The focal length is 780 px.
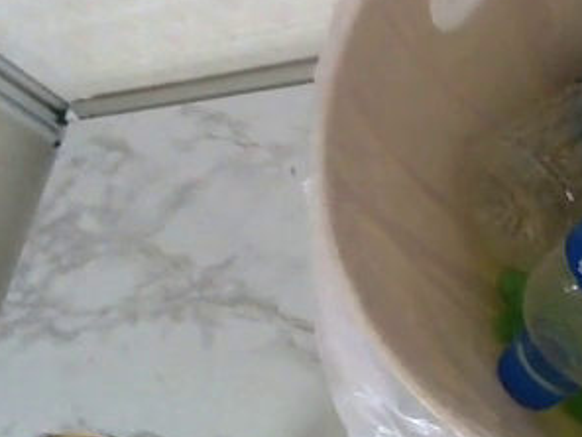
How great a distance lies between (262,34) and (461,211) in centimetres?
43.7

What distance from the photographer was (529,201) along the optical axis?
1.010ft

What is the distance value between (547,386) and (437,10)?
6.09 inches

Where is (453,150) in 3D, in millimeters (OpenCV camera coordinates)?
(71, -30, 333)

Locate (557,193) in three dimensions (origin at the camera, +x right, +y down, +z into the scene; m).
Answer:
(0.107, -0.010, 0.302)

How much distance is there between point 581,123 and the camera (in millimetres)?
315

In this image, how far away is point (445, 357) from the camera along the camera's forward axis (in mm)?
269

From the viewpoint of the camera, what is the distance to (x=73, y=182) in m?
0.847

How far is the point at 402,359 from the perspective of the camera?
8.48 inches

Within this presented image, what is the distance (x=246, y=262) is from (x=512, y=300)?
343mm

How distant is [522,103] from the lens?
35.8 cm

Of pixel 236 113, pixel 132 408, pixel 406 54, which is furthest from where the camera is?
pixel 236 113

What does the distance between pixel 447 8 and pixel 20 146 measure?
2.426 ft

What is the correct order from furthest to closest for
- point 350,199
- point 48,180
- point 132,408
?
point 48,180 → point 132,408 → point 350,199

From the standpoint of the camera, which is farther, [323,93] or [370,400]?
[323,93]

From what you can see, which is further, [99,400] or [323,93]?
[99,400]

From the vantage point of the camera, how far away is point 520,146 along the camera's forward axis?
12.26 inches

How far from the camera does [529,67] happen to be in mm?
351

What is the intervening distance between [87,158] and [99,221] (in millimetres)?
93

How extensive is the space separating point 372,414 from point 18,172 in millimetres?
799

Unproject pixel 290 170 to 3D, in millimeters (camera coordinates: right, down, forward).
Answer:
(0, -43, 682)

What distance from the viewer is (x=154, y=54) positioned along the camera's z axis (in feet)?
2.623
